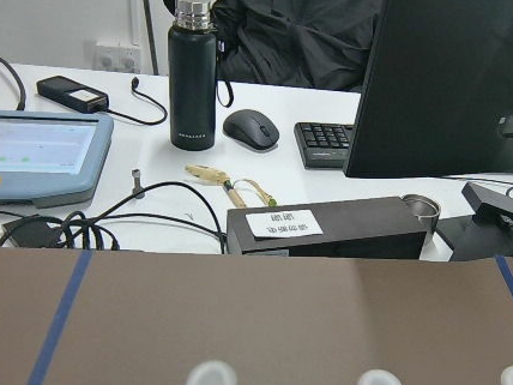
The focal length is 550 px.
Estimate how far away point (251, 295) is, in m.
0.482
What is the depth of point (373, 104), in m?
0.558
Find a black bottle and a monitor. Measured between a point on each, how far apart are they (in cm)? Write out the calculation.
Black bottle: at (191, 35), depth ≈ 78.4 cm
Monitor: at (494, 26), depth ≈ 54.3 cm
Offset across the image ≈ 36.6 cm
Depth offset = 78.4 - 54.3 = 24.1 cm
Distance = sqrt(offset across the image^2 + depth offset^2) = sqrt(36.6^2 + 24.1^2) = 43.8 cm
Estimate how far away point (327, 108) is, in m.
1.086
